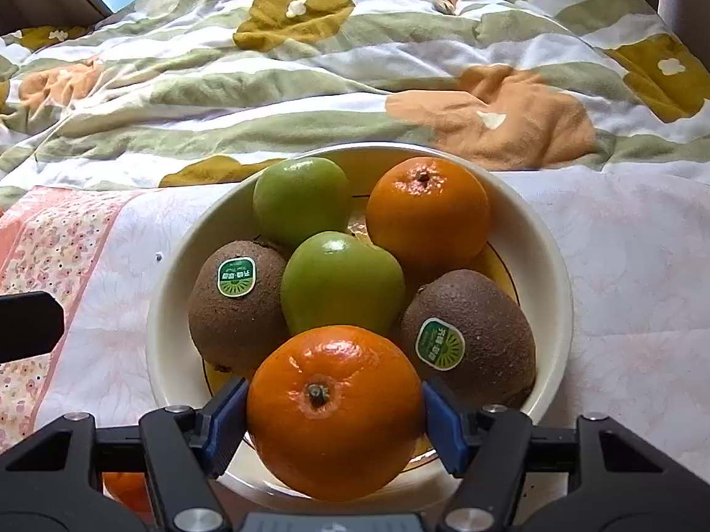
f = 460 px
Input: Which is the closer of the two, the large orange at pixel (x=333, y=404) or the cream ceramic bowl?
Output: the large orange
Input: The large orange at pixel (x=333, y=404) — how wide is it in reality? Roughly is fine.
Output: roughly 5 cm
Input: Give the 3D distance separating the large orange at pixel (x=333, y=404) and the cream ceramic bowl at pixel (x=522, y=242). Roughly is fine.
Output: roughly 15 cm
